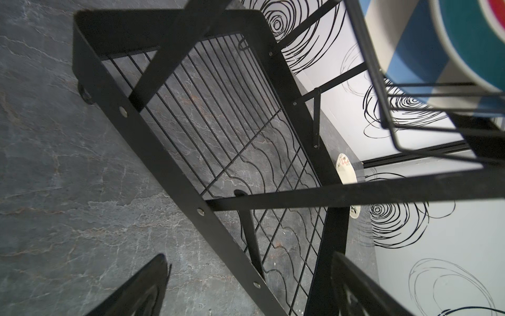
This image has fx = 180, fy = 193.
Question: Side offset from my fingertips to the dish rack at (213, 119)? No need to be exact. Spell it out.
Answer: Left by five centimetres.

Question: For alignment with the dish rack at (213, 119), how much vertical motion in the tool frame does the gripper need? No need to be exact. Spell it out.
Answer: Up by two centimetres.

Question: Camera distance of the dish rack at (213, 119)? No need to be exact. Spell it out.
Answer: Twenty-six centimetres.

